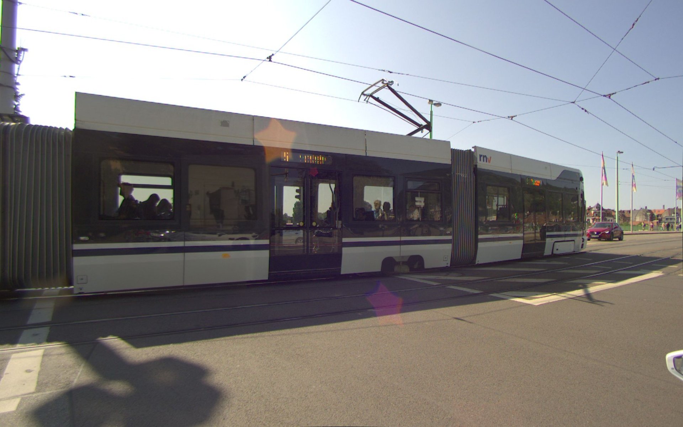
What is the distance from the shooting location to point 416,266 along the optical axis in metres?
10.3

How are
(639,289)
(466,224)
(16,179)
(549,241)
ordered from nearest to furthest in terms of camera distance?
1. (16,179)
2. (639,289)
3. (466,224)
4. (549,241)

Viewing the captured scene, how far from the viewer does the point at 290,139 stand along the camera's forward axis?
7.79m

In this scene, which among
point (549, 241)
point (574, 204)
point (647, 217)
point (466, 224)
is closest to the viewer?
point (466, 224)

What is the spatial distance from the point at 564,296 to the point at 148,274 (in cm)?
784

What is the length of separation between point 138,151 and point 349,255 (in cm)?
487

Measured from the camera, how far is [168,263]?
6.69m

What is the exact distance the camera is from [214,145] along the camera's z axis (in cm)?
704

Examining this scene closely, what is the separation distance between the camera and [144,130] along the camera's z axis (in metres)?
6.51

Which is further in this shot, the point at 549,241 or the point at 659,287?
the point at 549,241

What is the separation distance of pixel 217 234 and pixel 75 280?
249 cm

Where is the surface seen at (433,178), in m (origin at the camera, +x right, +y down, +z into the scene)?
(2.44, -0.99, 9.62)

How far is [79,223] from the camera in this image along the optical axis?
20.2 feet

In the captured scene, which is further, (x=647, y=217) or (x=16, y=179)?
(x=647, y=217)

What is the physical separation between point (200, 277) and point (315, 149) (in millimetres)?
3573

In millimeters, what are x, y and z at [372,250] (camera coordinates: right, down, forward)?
(713, 827, 8740)

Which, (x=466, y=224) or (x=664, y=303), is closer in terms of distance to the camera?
(x=664, y=303)

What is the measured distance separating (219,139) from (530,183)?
421 inches

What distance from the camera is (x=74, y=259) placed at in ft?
20.3

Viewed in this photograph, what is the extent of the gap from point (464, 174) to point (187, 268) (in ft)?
25.9

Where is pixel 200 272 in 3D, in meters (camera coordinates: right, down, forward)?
(-2.84, 1.08, 6.93)

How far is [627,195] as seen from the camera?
51.3 m

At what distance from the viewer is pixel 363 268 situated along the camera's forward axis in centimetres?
871
